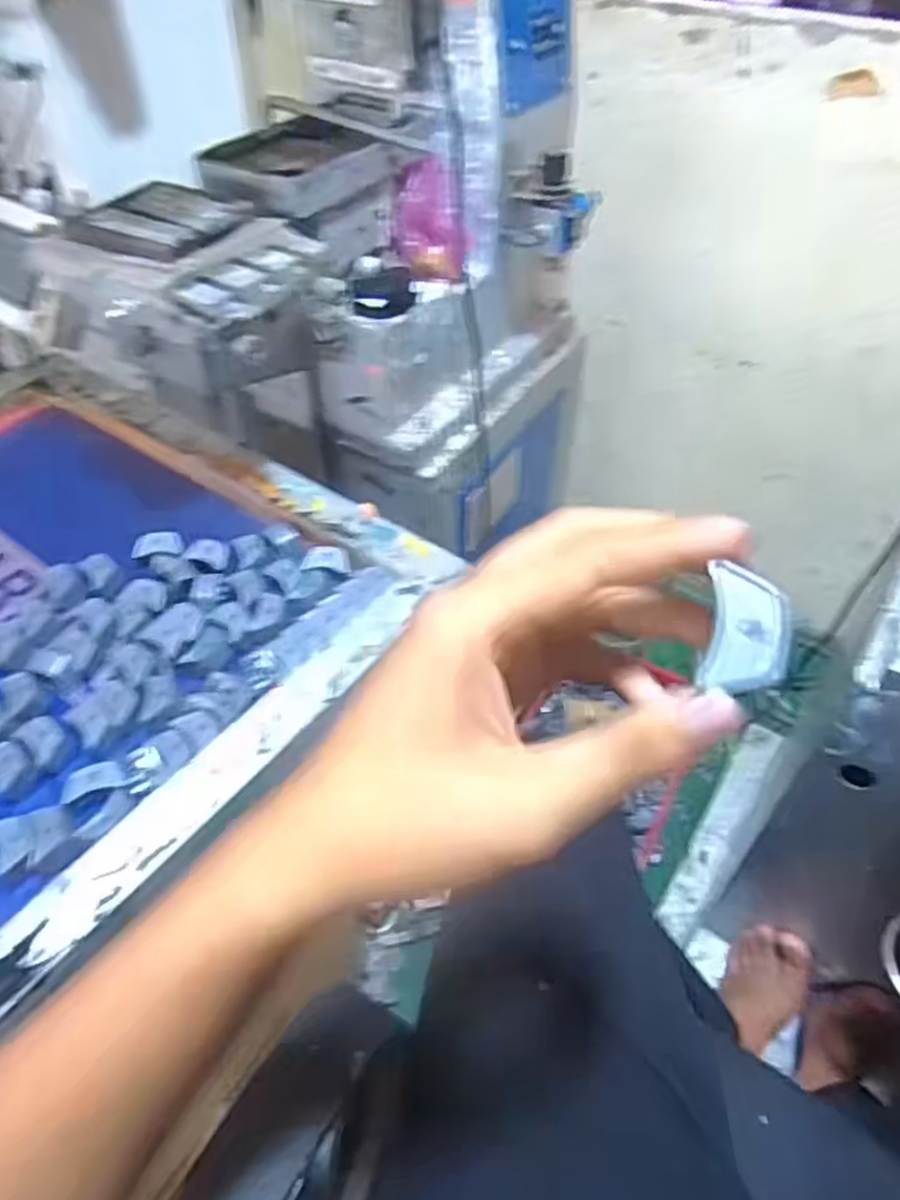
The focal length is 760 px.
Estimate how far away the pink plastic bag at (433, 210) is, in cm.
71.1
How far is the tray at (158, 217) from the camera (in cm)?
54.3
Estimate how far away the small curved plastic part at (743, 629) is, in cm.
21.5
